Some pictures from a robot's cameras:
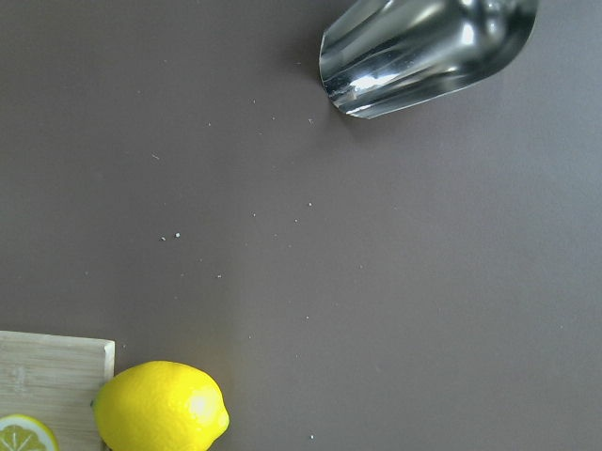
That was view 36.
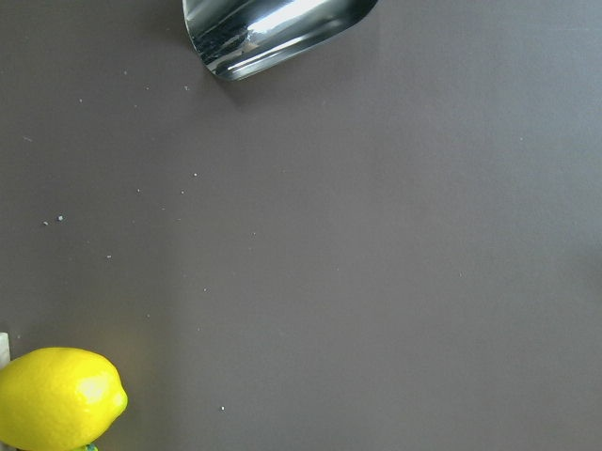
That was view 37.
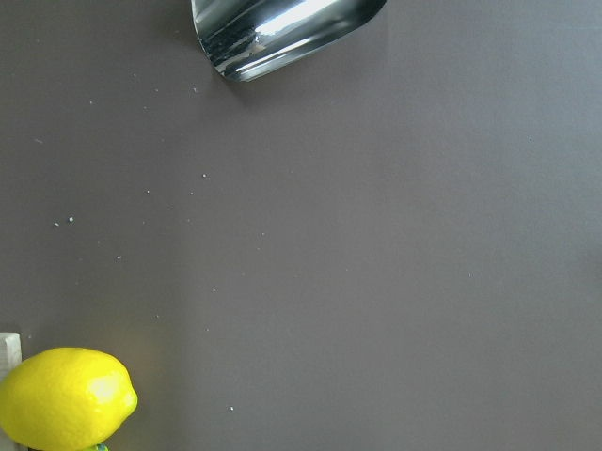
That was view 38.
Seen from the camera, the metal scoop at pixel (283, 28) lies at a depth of 30.0 centimeters.
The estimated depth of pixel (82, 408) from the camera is 27.4 centimeters.
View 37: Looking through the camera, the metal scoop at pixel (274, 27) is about 29.9 centimeters away.
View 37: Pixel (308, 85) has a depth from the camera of 32.6 centimeters.
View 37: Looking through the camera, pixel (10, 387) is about 27.2 centimeters away.
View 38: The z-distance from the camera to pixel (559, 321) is 35.3 centimeters.
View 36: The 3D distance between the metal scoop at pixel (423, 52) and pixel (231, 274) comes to 21.5 centimeters.
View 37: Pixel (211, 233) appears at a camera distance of 32.9 centimeters.
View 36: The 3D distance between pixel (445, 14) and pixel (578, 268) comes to 22.0 centimeters.
